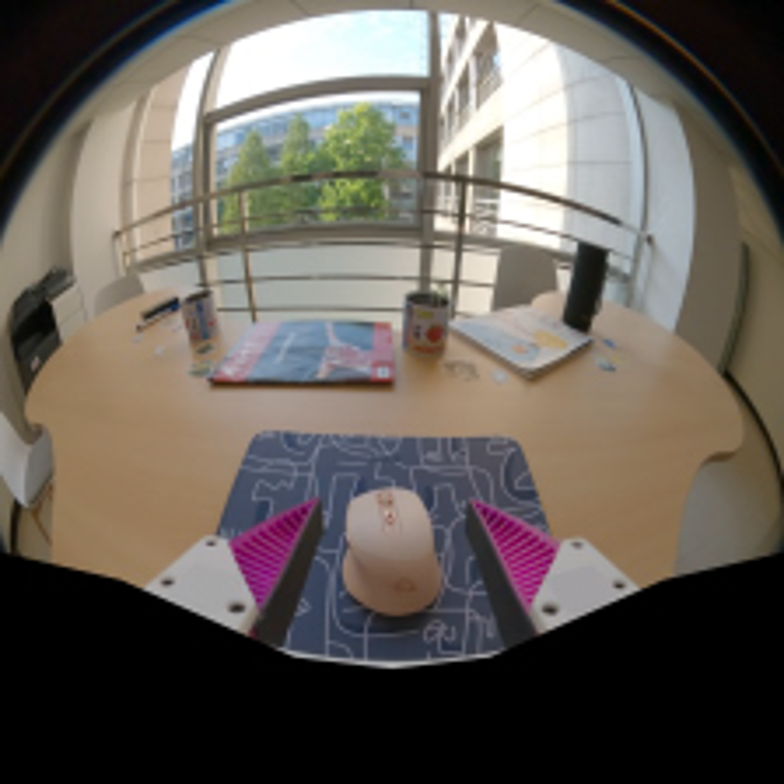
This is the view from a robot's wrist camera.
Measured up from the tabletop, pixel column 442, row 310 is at 0.078 m.
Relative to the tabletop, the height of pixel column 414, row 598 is 0.025 m.
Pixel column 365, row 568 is 0.046 m above the tabletop.
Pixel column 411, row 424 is 0.000 m above the tabletop.
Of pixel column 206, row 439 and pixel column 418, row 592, pixel column 418, row 592 is higher.
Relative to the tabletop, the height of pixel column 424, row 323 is 0.059 m.
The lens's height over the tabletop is 0.248 m.
